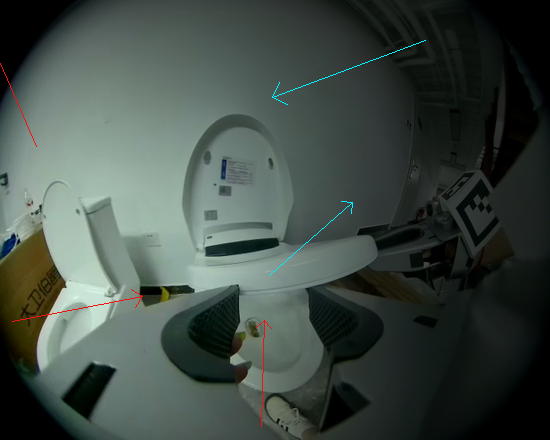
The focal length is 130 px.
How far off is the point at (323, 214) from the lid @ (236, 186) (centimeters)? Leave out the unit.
64.6
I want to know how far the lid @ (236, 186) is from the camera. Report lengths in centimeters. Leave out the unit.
50.6
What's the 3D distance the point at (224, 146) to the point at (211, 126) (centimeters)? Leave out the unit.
9.1
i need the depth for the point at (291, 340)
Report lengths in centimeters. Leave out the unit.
46.3
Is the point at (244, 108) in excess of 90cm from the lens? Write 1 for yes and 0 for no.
0
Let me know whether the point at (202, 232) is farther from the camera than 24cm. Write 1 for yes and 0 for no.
1
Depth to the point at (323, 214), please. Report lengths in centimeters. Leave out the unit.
89.3
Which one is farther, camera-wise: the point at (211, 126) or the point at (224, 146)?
point at (224, 146)
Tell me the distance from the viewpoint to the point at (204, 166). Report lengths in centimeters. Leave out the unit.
43.1
